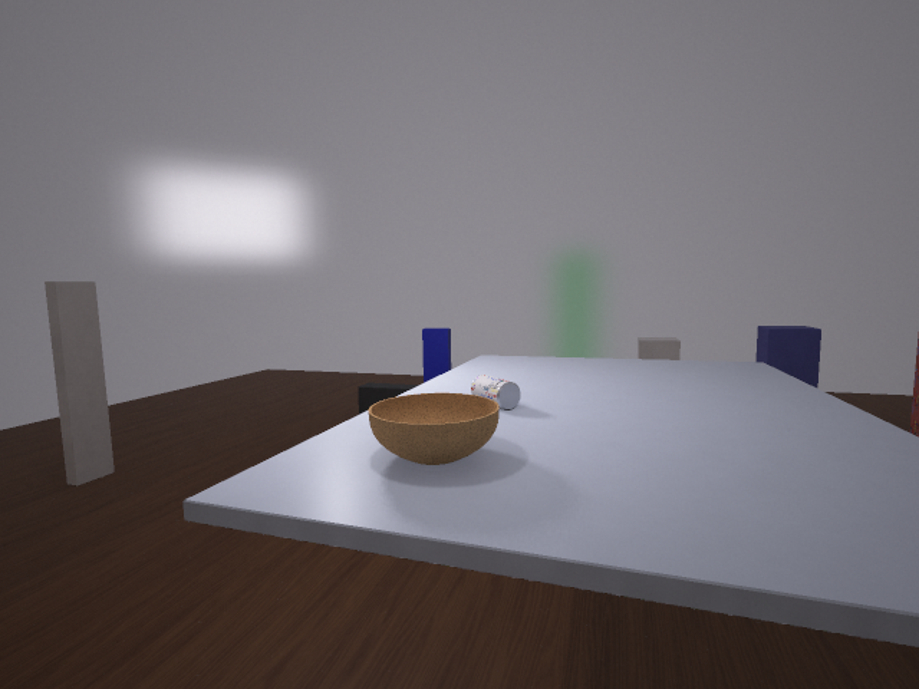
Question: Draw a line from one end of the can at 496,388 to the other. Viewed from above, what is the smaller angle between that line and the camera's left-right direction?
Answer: Approximately 61 deg

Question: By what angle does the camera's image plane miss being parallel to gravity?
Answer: Approximately 6 deg

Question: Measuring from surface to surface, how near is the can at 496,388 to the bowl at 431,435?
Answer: Approximately 20 cm

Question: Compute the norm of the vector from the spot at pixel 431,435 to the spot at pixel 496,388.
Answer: Approximately 41 cm

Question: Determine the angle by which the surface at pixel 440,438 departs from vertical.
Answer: Approximately 12 deg

